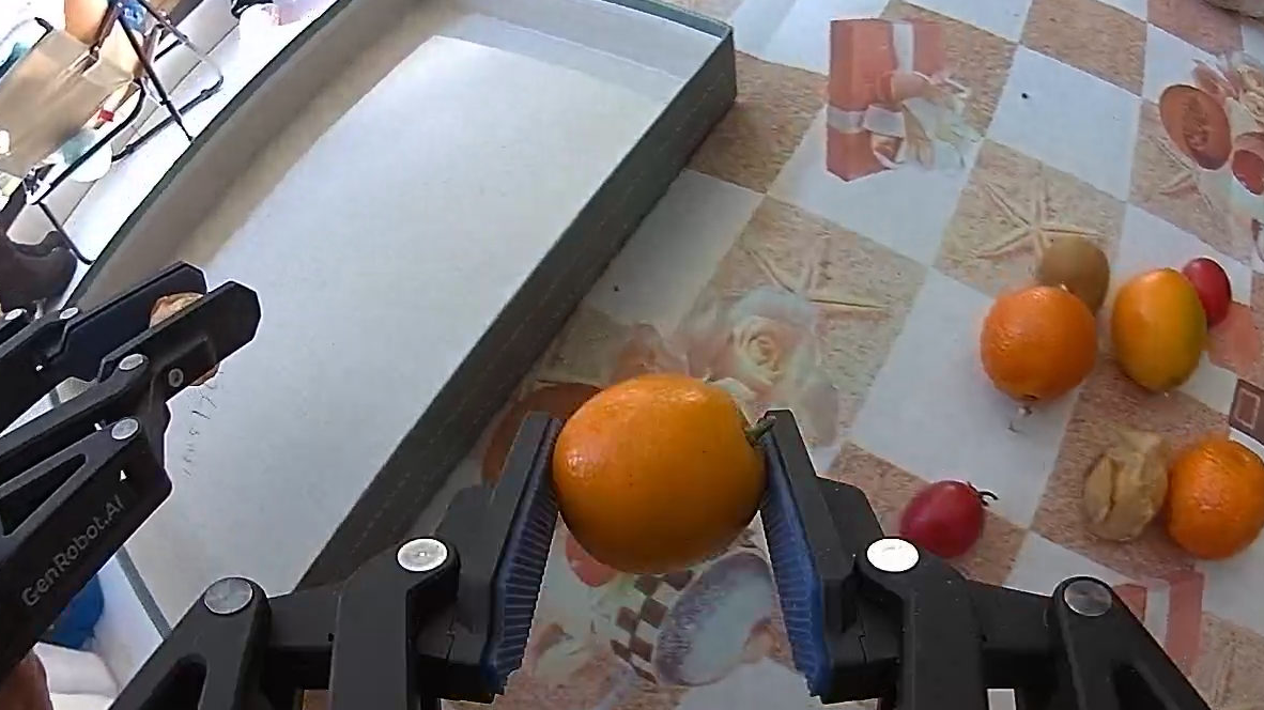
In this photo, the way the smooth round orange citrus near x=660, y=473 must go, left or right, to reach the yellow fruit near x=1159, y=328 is right.
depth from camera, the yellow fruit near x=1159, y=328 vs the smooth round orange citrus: farther
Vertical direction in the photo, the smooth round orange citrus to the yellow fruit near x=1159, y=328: up.
